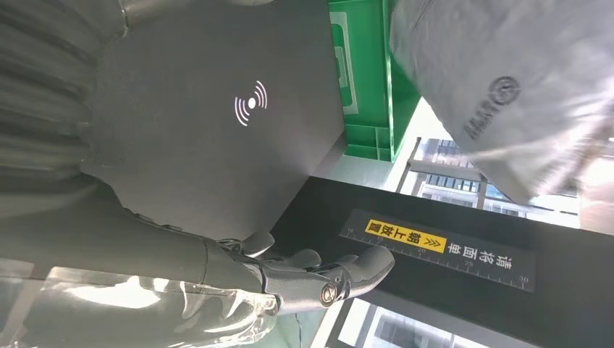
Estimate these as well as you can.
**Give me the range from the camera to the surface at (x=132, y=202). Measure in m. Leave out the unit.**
0.23

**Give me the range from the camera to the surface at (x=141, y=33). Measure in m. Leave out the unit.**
0.22

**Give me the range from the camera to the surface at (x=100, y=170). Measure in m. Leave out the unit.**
0.21

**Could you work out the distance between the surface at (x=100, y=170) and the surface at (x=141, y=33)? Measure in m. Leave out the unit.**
0.10

